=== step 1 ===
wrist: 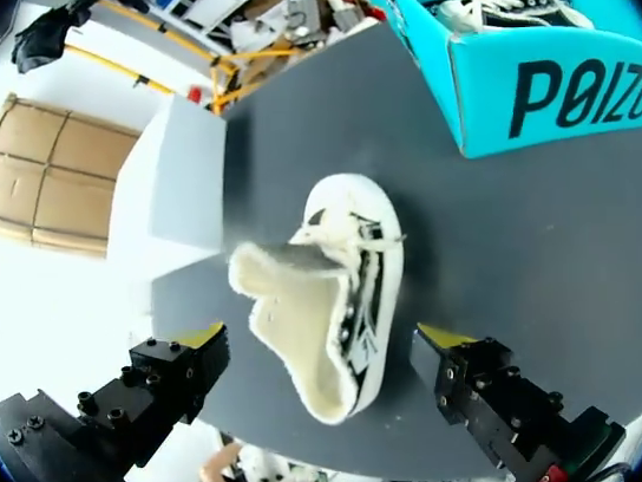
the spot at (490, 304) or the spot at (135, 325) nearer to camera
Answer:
The spot at (490, 304).
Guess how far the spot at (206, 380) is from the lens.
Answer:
83 millimetres.
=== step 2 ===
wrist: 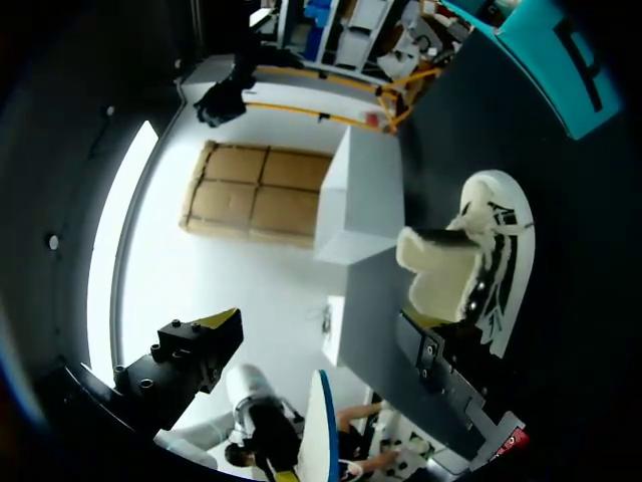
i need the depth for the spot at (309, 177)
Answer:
1629 millimetres.
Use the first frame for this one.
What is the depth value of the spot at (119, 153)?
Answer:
1073 millimetres.
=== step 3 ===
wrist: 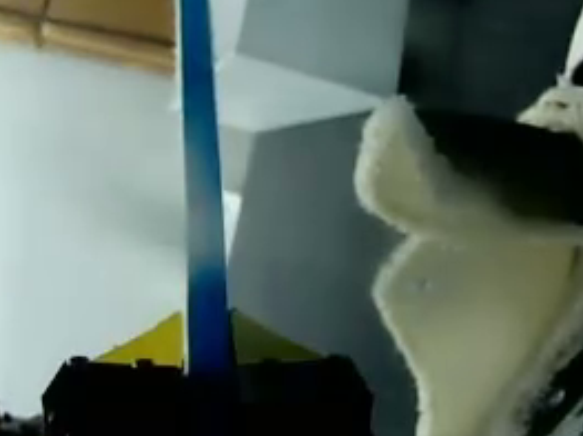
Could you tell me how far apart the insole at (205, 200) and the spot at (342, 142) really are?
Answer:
368 millimetres.
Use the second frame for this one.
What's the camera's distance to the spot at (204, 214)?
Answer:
1424 millimetres.
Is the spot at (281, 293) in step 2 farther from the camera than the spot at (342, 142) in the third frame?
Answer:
Yes.
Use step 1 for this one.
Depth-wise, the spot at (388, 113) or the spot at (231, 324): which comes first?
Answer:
The spot at (388, 113).
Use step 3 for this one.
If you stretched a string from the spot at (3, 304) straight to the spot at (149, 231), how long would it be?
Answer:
569 millimetres.
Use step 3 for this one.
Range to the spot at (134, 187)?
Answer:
1447 millimetres.
